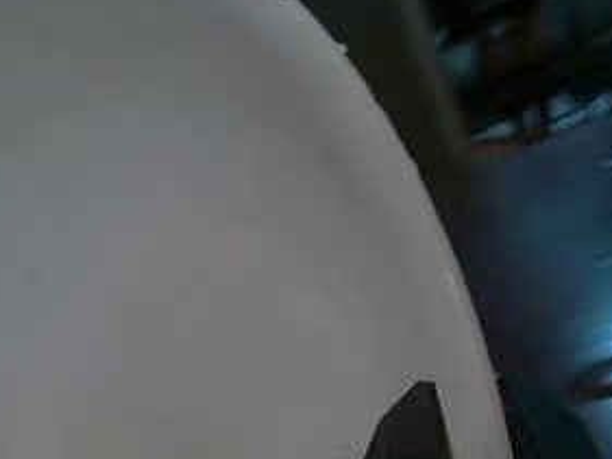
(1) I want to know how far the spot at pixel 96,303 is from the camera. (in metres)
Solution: 0.144 m.
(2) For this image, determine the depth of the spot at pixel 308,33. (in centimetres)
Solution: 8.5 cm.
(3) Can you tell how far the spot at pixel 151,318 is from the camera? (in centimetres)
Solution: 13.6 cm.
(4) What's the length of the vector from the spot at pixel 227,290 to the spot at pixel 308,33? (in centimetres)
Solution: 4.9 cm.
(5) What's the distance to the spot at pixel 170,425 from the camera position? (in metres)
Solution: 0.135 m.
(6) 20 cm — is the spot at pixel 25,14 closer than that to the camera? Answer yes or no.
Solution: Yes.
